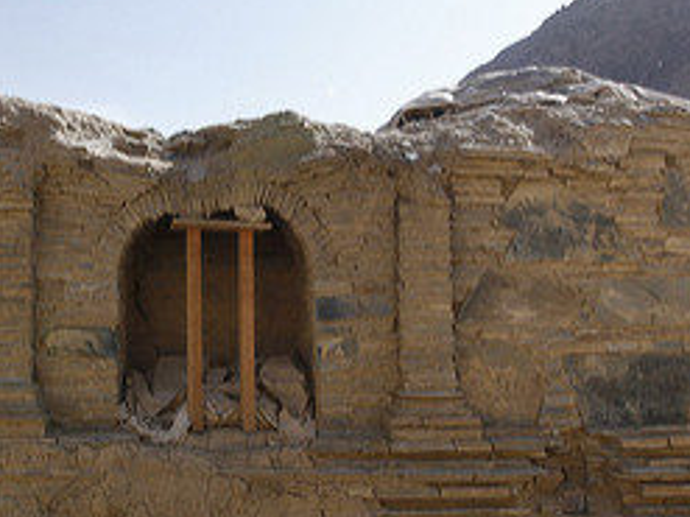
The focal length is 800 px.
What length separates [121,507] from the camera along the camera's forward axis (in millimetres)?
5081

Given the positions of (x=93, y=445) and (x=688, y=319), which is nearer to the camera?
(x=93, y=445)

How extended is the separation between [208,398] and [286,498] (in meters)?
0.90

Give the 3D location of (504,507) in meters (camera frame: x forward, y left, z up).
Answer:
(5.58, -0.97, -1.61)

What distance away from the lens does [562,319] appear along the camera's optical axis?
599 centimetres

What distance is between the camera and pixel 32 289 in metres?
5.10

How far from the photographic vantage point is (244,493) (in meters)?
5.27

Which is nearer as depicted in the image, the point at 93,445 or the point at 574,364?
the point at 93,445

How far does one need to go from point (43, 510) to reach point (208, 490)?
1.08m

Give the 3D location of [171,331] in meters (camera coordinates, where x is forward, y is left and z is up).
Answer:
(6.28, 1.42, -0.58)

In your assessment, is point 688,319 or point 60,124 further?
point 688,319

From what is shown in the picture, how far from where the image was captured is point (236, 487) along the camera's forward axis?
526 cm

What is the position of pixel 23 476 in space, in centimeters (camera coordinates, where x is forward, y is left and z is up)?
(495, 210, -142)

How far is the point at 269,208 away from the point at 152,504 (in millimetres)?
2188

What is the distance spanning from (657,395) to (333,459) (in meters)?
2.36

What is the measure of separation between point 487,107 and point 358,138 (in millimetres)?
1089

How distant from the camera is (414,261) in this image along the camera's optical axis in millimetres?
5604

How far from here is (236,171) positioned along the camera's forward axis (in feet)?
18.0

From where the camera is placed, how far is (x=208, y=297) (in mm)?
6276

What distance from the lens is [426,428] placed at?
18.2 feet

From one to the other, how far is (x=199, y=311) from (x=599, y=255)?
284 cm
